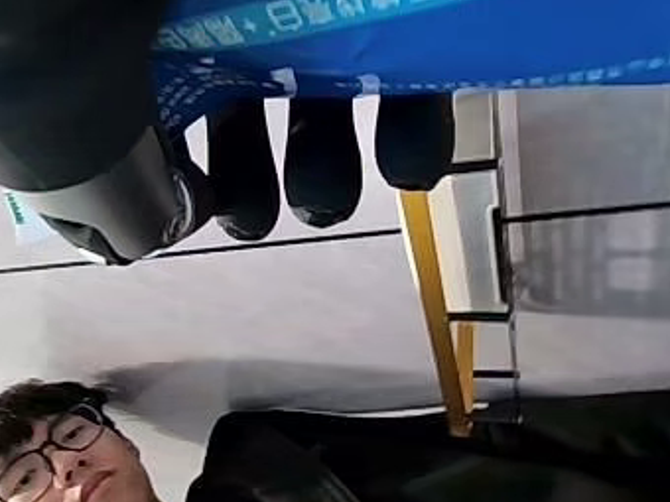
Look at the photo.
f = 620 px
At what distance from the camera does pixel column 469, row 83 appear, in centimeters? roughly 9.5 centimeters
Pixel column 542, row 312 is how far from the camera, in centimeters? roughly 47.8 centimeters
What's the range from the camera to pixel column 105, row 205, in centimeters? roughly 8.6 centimeters
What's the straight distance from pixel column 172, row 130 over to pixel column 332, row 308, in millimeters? roughly 423 millimeters
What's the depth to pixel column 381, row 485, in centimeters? roughly 45.8 centimeters
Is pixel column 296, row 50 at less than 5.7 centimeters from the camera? no
